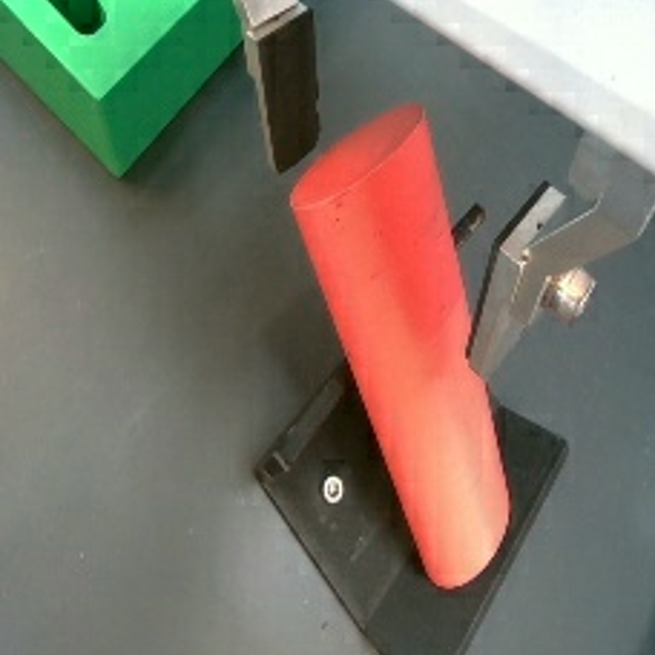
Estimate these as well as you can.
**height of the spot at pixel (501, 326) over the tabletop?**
130 mm

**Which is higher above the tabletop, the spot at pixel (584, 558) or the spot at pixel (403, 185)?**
The spot at pixel (403, 185)

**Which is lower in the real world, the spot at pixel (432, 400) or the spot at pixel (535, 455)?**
The spot at pixel (535, 455)

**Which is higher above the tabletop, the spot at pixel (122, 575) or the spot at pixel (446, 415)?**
The spot at pixel (446, 415)

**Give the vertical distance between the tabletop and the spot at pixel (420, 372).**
87 mm

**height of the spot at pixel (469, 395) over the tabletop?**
76 mm

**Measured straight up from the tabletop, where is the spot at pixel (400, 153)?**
121 mm

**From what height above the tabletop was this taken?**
226 mm

